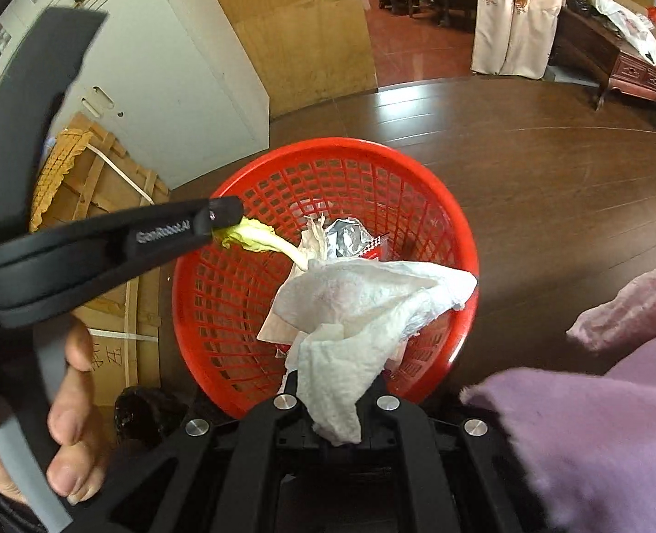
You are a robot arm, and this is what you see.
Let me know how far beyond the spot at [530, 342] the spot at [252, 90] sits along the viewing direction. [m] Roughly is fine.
roughly 0.35 m
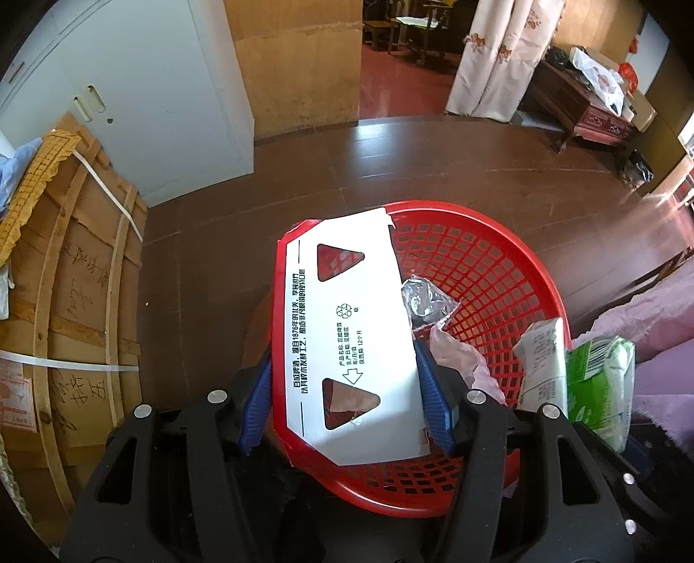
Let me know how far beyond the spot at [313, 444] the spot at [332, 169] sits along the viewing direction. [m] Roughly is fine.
roughly 0.85 m
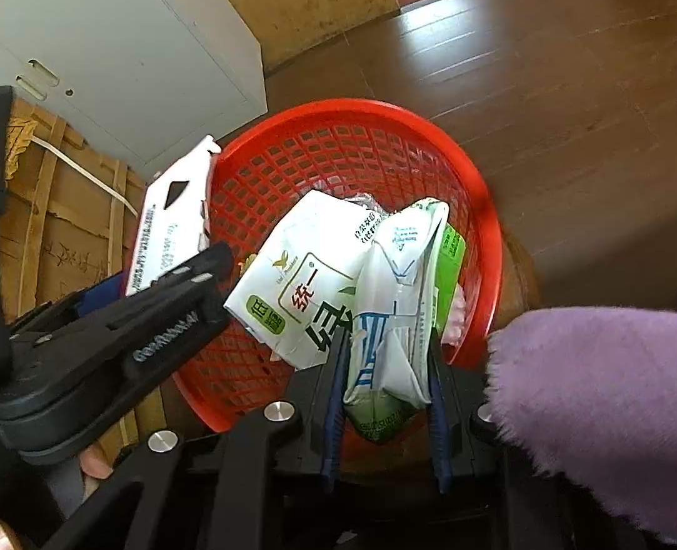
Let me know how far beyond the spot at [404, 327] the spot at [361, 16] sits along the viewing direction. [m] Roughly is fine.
roughly 1.04 m
